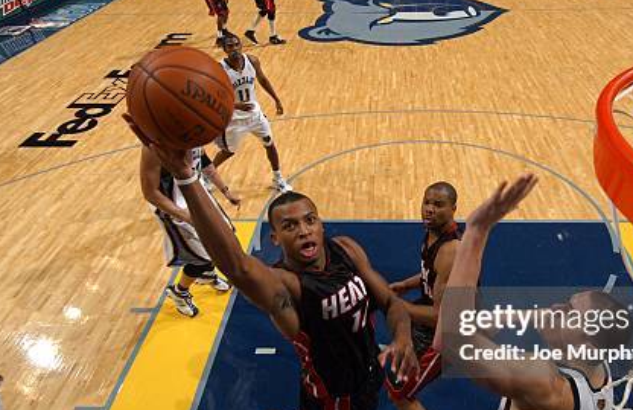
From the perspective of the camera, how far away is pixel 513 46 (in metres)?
10.4

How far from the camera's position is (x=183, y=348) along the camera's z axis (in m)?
4.37

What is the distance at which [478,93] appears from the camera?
8515 mm

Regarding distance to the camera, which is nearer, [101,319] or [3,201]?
[101,319]

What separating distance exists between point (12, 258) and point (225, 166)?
7.91 ft

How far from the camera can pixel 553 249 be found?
16.3ft

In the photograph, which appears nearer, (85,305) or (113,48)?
(85,305)

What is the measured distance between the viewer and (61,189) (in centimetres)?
674

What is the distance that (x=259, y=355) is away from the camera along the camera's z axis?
13.7 feet

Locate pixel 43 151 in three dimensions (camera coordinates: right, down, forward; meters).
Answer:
(-3.39, -0.65, 7.64)

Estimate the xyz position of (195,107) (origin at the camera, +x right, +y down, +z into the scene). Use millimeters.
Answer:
(-443, -357, 2227)

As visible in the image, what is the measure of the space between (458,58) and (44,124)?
646 cm

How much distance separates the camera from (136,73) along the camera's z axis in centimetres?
237

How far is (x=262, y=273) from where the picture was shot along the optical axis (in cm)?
237

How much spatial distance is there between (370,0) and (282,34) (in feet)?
9.62

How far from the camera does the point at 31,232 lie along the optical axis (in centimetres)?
601

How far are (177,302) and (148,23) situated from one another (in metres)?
9.72

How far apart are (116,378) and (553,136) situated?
562cm

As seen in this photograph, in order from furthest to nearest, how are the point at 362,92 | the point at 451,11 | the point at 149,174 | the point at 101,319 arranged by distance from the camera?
1. the point at 451,11
2. the point at 362,92
3. the point at 101,319
4. the point at 149,174

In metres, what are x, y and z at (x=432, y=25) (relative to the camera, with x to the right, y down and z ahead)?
(2.33, -3.57, 11.74)

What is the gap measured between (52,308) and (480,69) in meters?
7.24

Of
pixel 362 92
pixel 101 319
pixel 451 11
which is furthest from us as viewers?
pixel 451 11

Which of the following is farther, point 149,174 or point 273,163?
point 273,163
